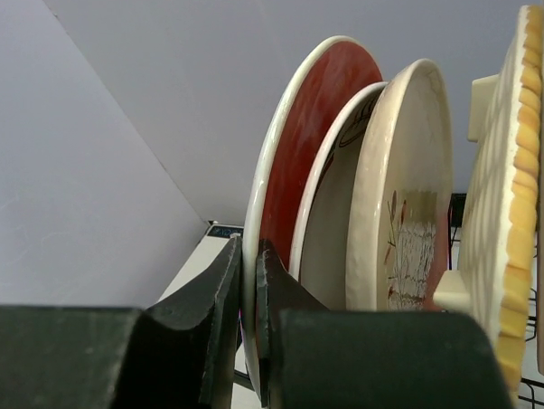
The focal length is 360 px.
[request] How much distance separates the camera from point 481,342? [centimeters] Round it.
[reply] Point 481,342 appears at a camera distance of 3 cm.
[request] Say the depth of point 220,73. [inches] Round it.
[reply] From where the picture was taken, point 220,73 is about 22 in away.
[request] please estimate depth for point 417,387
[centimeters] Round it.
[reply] Point 417,387 is at a depth of 3 cm.
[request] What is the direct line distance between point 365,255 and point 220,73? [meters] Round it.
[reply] Measured point to point, point 365,255 and point 220,73 are 0.50 m apart.
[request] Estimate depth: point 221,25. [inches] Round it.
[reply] In camera coordinates, point 221,25 has a depth of 20 in.
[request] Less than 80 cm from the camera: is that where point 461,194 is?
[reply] yes
